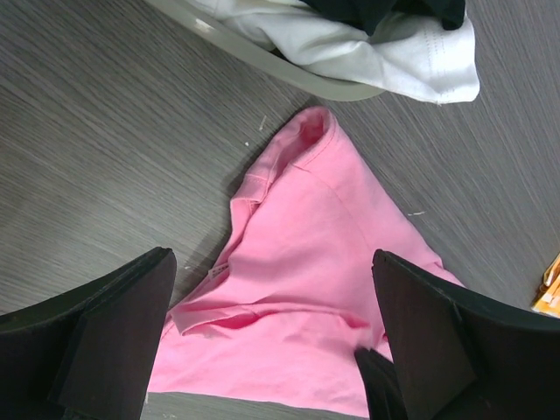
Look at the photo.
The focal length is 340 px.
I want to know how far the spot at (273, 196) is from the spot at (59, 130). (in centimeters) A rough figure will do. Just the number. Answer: 13
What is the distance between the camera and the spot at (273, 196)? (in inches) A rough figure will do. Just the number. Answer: 9
